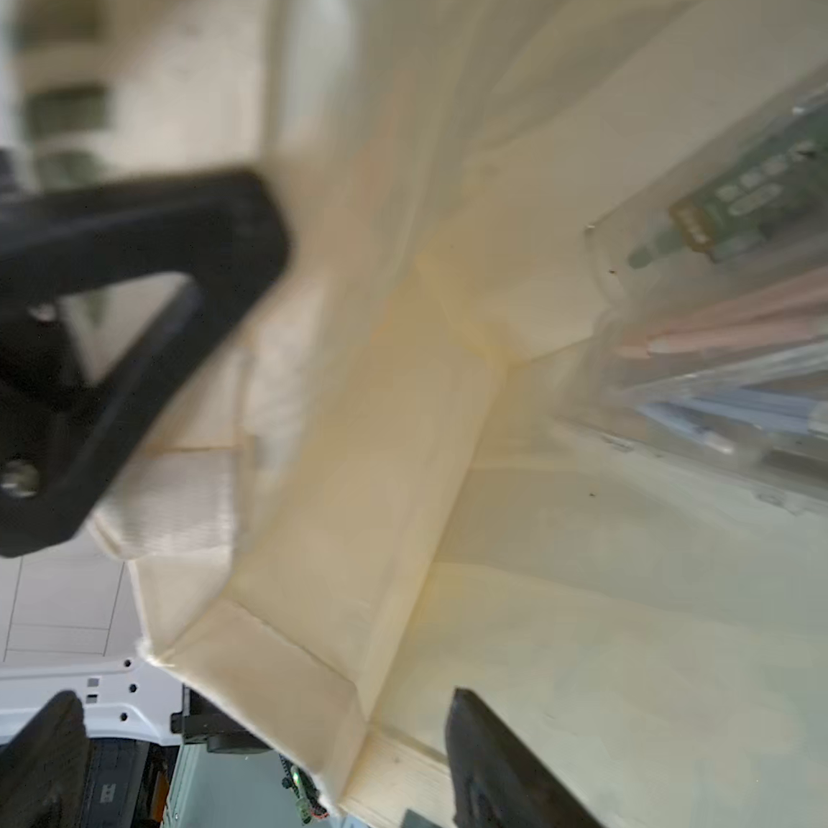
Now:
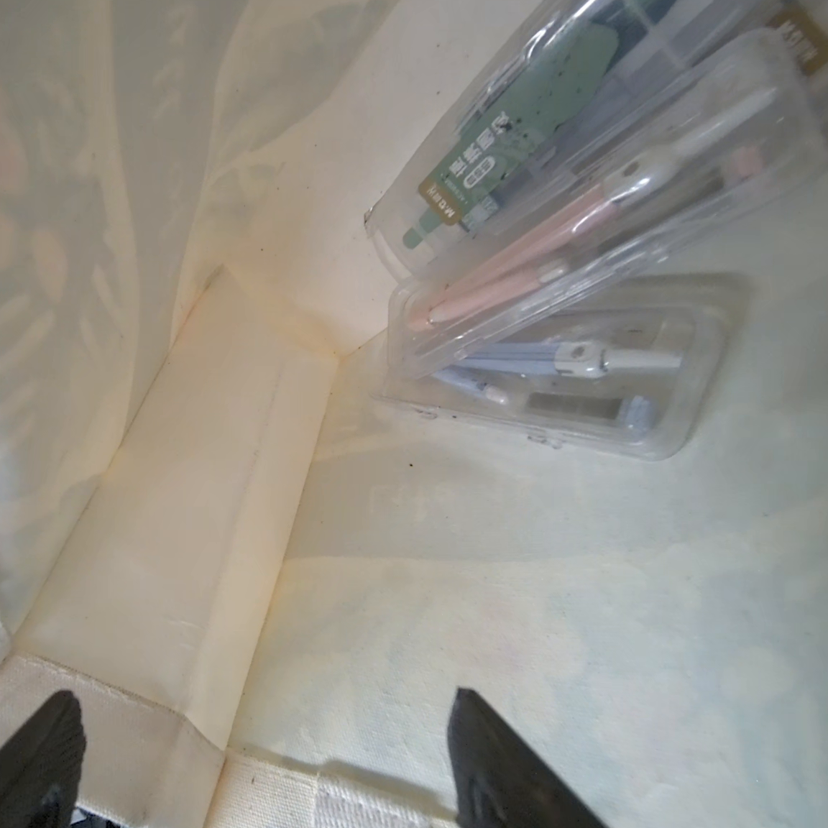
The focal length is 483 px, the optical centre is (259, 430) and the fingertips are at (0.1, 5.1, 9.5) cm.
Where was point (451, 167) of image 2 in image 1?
[718, 190]
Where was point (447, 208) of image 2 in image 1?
[699, 234]
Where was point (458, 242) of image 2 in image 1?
[701, 271]
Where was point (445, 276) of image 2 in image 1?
[677, 305]
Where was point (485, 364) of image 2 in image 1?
[709, 407]
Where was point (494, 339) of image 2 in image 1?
[735, 384]
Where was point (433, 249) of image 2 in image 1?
[664, 273]
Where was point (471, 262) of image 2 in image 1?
[717, 295]
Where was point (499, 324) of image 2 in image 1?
[747, 369]
